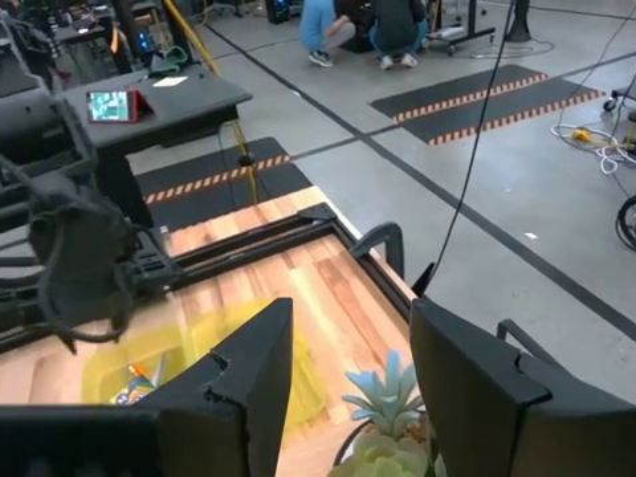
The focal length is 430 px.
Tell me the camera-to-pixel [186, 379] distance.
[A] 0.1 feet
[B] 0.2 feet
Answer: B
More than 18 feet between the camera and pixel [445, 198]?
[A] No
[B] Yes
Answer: A
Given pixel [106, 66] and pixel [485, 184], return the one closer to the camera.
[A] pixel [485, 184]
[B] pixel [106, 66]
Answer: A
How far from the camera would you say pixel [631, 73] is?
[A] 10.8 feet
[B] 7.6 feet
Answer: A
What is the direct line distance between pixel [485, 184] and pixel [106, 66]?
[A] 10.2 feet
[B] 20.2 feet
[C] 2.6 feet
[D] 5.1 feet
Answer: A
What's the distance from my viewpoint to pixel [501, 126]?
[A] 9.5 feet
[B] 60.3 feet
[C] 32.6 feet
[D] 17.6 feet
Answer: A
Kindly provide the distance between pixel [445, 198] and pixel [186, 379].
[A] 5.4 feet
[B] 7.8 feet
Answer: B
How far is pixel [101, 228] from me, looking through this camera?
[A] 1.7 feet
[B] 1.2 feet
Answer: B
